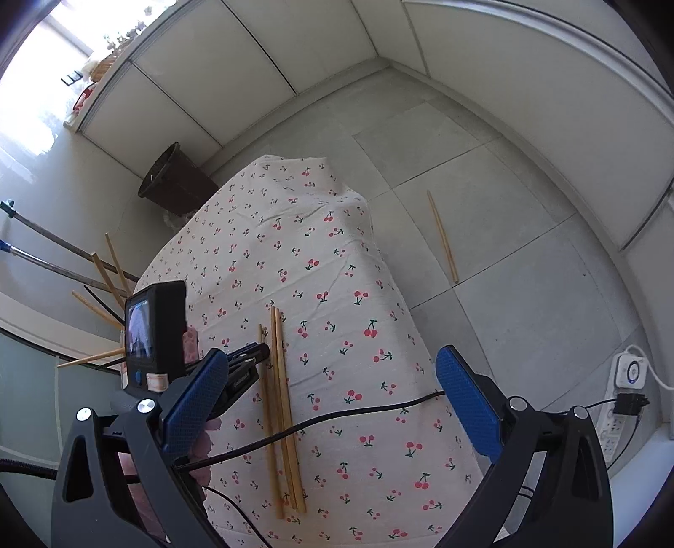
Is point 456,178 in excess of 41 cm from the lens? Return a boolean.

true

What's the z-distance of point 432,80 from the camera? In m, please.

0.630 m

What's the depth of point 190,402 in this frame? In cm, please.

7.3 cm

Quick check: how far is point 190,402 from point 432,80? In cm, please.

97.6 cm

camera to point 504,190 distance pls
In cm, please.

48.0 cm

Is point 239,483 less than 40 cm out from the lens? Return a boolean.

true

